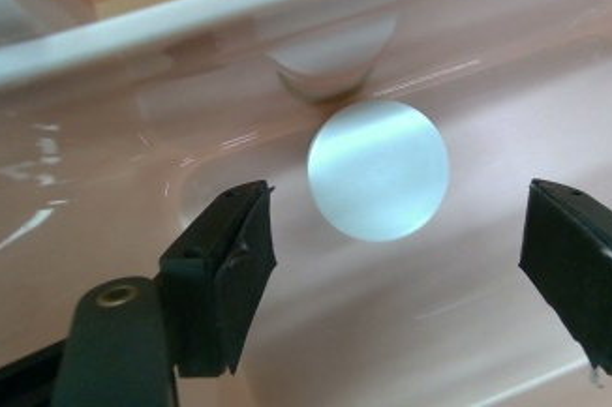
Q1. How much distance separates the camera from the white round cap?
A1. Approximately 11.3 cm.

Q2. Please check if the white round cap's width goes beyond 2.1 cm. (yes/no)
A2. Yes.

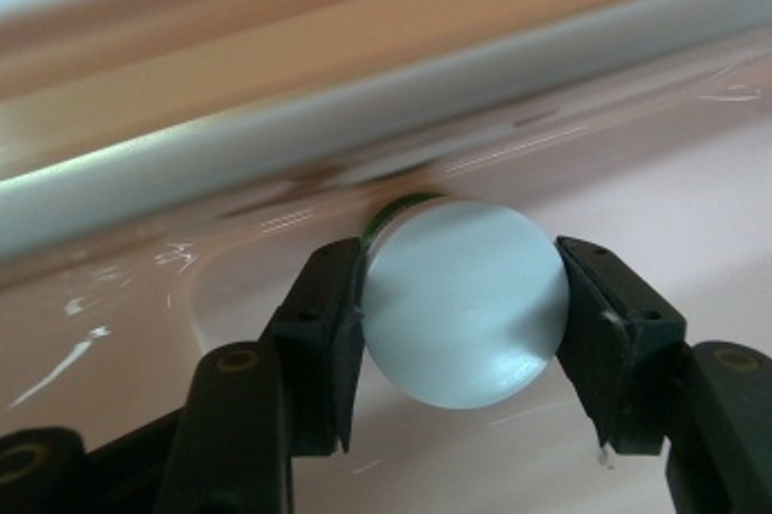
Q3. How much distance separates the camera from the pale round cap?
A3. Approximately 8.9 cm.

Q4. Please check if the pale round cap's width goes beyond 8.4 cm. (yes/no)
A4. No.

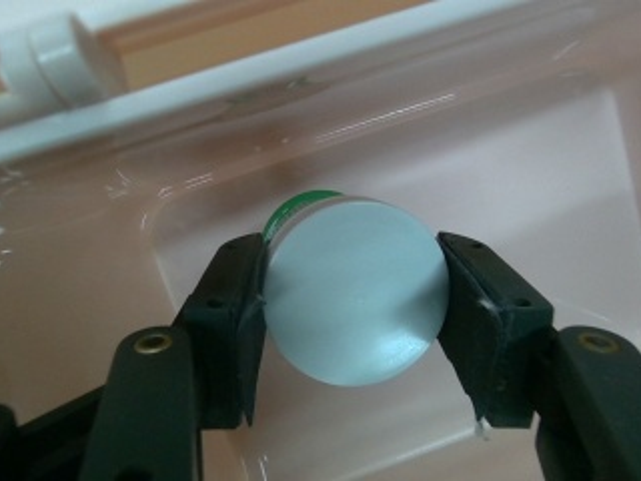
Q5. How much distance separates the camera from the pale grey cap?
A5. Approximately 9.0 cm.

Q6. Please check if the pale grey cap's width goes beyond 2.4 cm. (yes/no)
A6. Yes.

